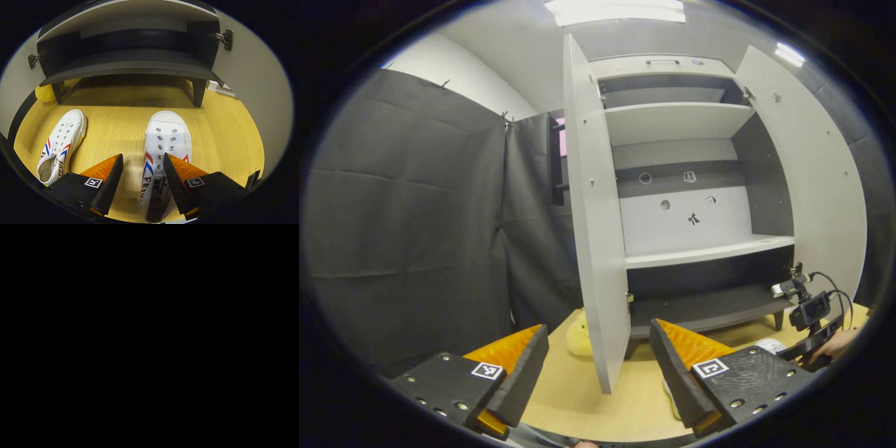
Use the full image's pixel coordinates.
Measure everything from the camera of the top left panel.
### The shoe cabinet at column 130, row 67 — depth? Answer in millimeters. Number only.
153

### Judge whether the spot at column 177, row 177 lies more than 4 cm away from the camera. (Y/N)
Y

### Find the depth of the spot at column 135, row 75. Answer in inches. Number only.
14.2

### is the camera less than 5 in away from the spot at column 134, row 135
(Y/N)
N

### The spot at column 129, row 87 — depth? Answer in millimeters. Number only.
298

